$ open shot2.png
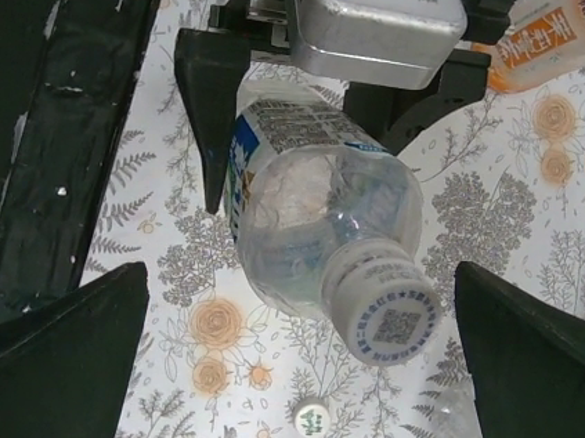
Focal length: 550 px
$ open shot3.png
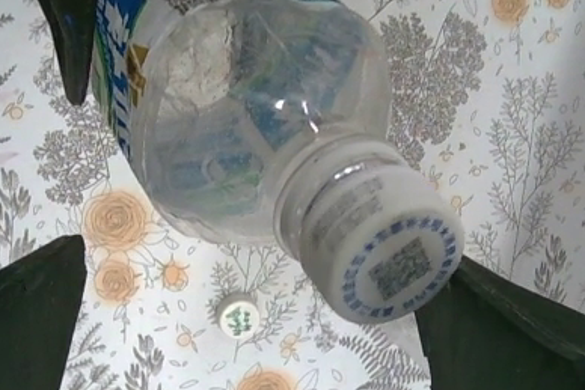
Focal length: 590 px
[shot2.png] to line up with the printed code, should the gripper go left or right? Right.
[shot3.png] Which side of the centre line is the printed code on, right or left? Right.
